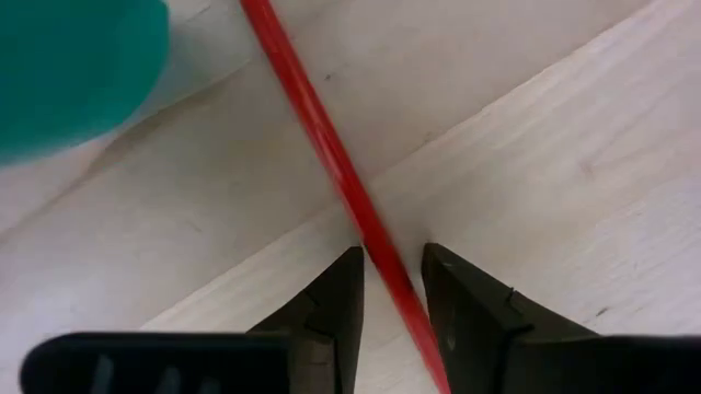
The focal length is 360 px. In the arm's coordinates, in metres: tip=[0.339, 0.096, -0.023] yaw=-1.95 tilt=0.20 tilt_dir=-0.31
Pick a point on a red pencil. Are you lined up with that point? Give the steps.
Red pencil: pixel (377, 243)
Going straight down, the gripper lands at: (386, 262)
Gap right in the picture ~ -0.003 m
Gap up in the picture ~ 0.010 m
Picture right, in the arm's axes = (cos(yaw), sin(yaw)) = (cos(-1.95), sin(-1.95)) = (-0.370, -0.929)
Picture up, in the arm's axes = (-sin(yaw), cos(yaw)) = (0.929, -0.370)
Move = gap right * picture right + gap up * picture up = -0.003 * (-0.370, -0.929) + 0.010 * (0.929, -0.370) = (0.010, -0.001) m
Goal = tip + move = (0.339, 0.096) + (0.010, -0.001) = (0.349, 0.095) m
Distance to move = sqrt(0.010**2 + (-0.001)**2) = 0.010 m
Lined up (within 0.02 m)? 0.010 < 0.02, so yes
